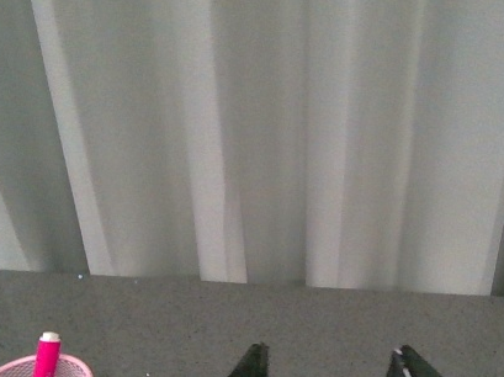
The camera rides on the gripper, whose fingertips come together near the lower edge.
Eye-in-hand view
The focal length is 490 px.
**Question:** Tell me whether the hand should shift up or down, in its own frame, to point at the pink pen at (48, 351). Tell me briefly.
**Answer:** Shift down.

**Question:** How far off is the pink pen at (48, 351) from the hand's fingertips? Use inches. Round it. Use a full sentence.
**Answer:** The pink pen at (48, 351) is located 12 inches from the end effector's fingertips.

